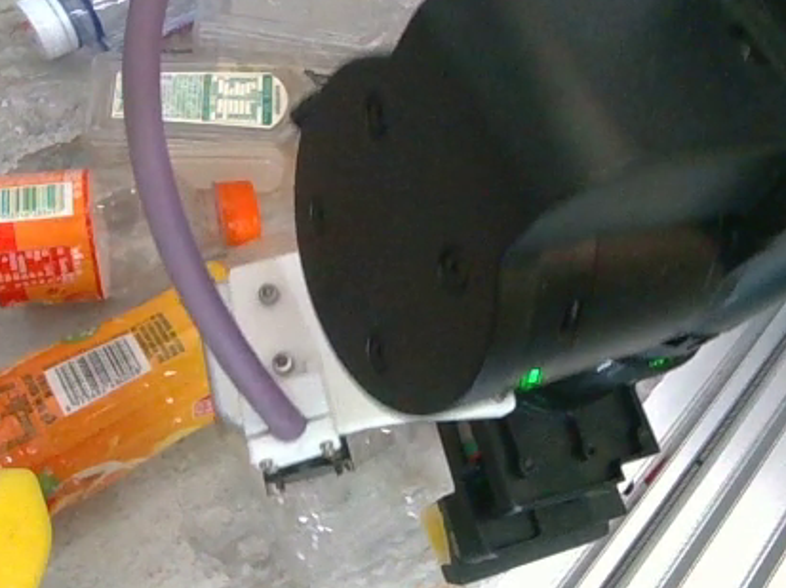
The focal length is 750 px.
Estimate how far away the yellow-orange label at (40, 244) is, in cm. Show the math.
True size ~ 5.3 cm
Opposite edges: (34, 173), (46, 300)
Apparent size = sqrt((46 - 34)**2 + (300 - 173)**2) = 128 px
Distance from the camera = focal length * true size / apparent size = 750 * 5.3 / 128 = 31.1 cm
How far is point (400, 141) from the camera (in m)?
0.11
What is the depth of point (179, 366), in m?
0.28
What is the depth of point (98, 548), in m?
0.30
